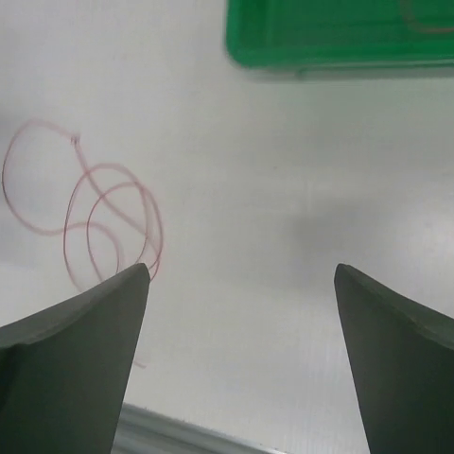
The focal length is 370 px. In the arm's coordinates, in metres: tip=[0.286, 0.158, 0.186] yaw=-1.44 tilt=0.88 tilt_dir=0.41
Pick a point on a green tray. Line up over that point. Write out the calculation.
Green tray: pixel (271, 33)
Where the gripper would land: (305, 239)
Gap right in the image ≈ -0.024 m
Gap up in the image ≈ 0.171 m
Image right, in the arm's axes = (cos(yaw), sin(yaw)) = (cos(-1.44), sin(-1.44)) = (0.130, -0.991)
Image up, in the arm's axes = (-sin(yaw), cos(yaw)) = (0.991, 0.130)
Move = gap right × image right + gap up × image up = -0.024 × (0.130, -0.991) + 0.171 × (0.991, 0.130) = (0.166, 0.046) m
Target = tip + move = (0.286, 0.158) + (0.166, 0.046) = (0.452, 0.204) m
Length of the move = √(0.166² + 0.046²) = 0.172 m
Lined up before the move (within 0.02 m)? 0.172 ≥ 0.02, so no
